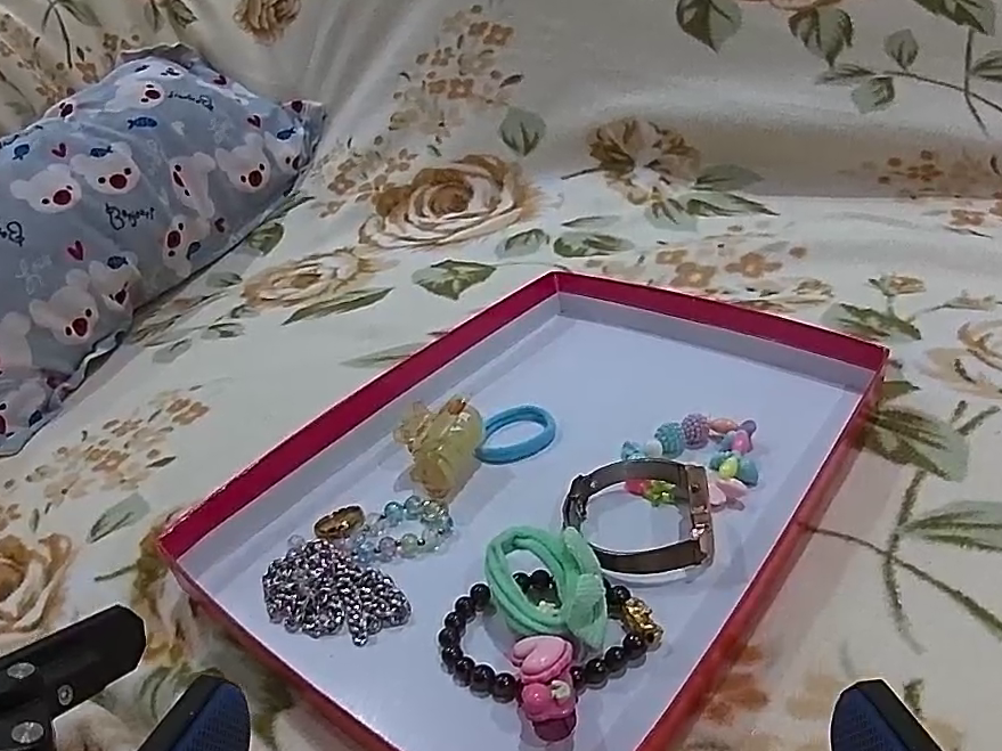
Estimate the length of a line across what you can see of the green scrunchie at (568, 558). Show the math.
Physical span ≈ 3.9 cm
Edges: (490, 588), (604, 588)
Apparent span = 604 - 490 = 114 px
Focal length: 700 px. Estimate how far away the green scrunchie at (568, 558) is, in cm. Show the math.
Distance = focal length · physical span / apparent span = 700 · 3.9 / 114 = 23.9 cm
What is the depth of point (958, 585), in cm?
22.4
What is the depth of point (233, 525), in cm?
29.7
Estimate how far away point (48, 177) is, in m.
0.522
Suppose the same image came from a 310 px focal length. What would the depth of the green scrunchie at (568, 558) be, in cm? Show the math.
Distance = focal length · physical span / apparent span = 310 · 3.9 / 114 = 10.6 cm
